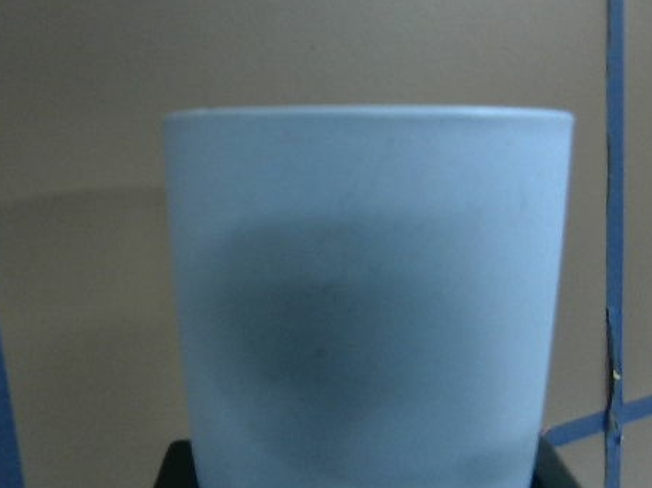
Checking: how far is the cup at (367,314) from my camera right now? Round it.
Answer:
0.09 m
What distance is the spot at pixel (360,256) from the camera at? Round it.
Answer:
0.09 m
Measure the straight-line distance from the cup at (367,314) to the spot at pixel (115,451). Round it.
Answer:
0.13 m
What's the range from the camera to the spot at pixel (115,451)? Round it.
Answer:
0.20 m
